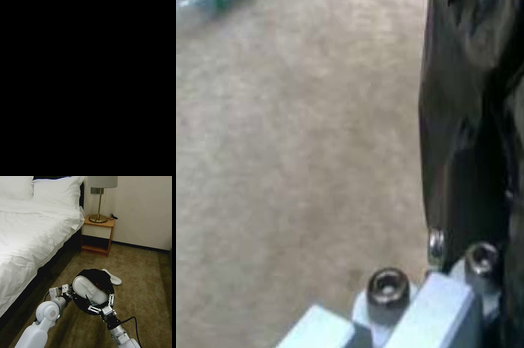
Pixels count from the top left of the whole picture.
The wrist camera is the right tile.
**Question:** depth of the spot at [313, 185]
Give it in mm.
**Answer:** 425 mm.

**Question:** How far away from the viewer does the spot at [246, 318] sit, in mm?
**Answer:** 382 mm.

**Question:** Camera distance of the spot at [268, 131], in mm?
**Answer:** 428 mm.

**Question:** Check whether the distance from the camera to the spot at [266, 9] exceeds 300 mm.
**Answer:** Yes.

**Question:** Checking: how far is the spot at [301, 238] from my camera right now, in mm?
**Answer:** 410 mm.

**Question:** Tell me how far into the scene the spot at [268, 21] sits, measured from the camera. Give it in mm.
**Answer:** 456 mm.

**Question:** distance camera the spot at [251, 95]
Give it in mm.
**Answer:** 433 mm.

